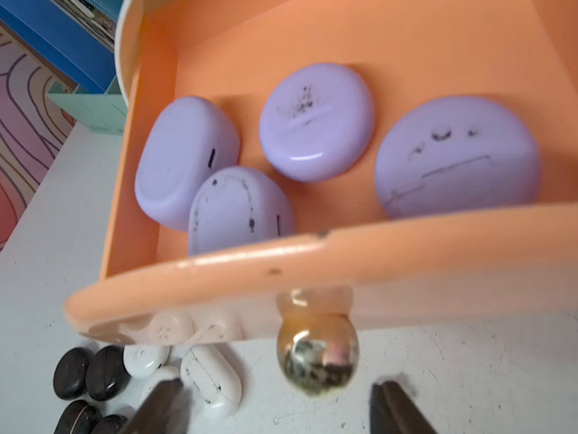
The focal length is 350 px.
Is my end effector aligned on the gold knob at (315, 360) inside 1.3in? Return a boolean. True
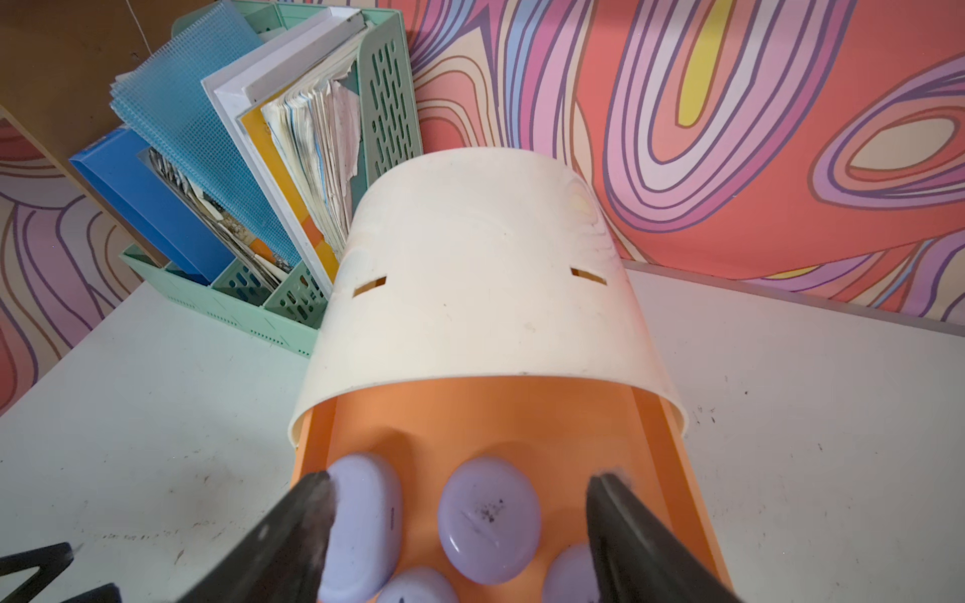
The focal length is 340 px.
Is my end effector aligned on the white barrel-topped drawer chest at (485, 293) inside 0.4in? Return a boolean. False
